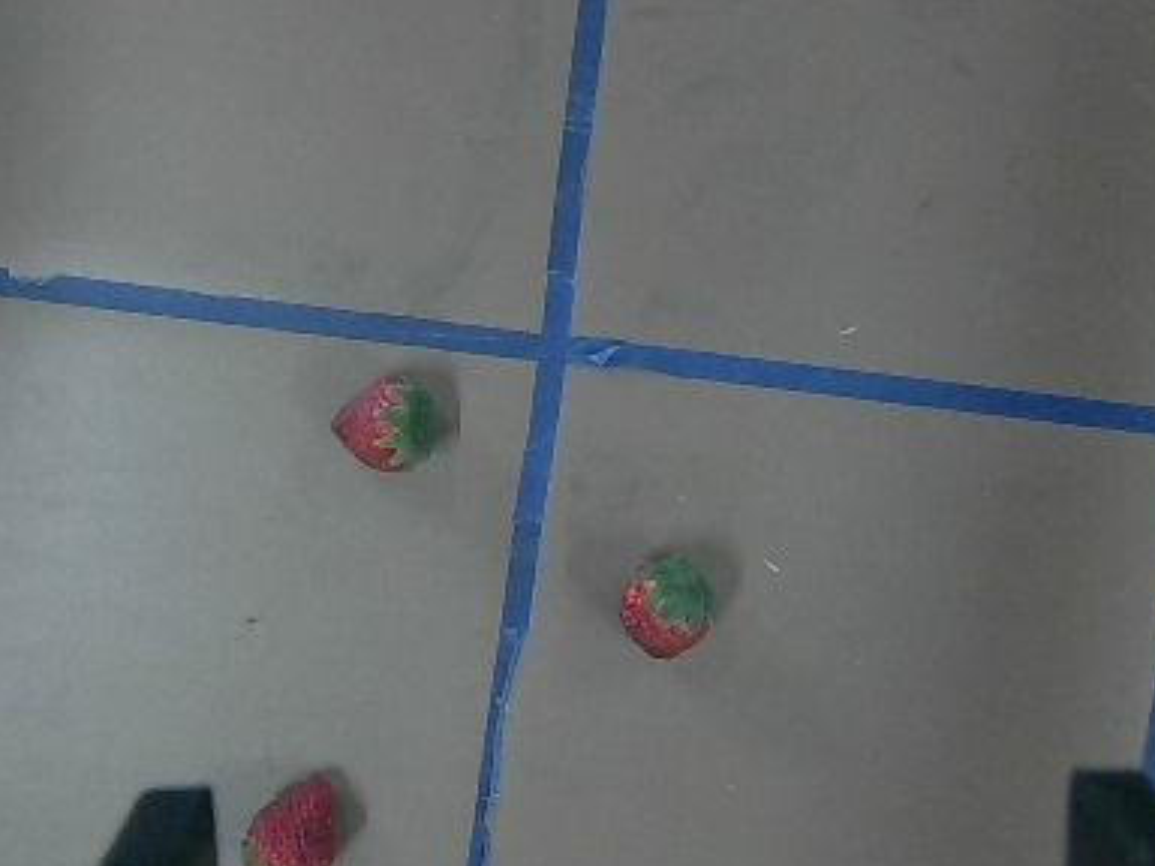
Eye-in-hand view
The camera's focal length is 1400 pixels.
(1) Planning a pinch grasp on the strawberry at (666, 605): how wide is it? (in millimeters) Digits only.
Solution: 31
